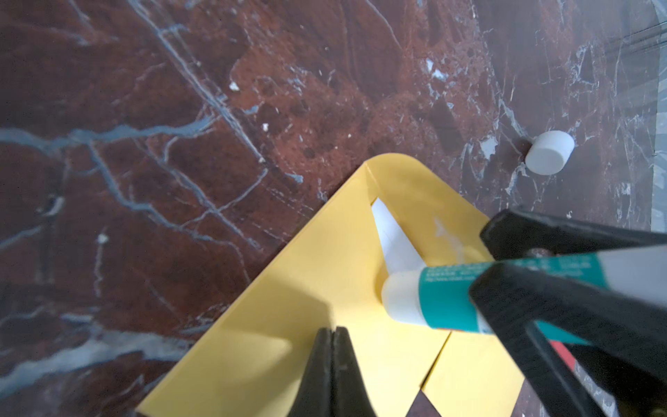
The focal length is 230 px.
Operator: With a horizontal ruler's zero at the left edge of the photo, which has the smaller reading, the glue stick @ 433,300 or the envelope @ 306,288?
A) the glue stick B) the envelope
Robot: B) the envelope
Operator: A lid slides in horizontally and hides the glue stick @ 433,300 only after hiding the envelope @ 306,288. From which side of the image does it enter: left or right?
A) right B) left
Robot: B) left
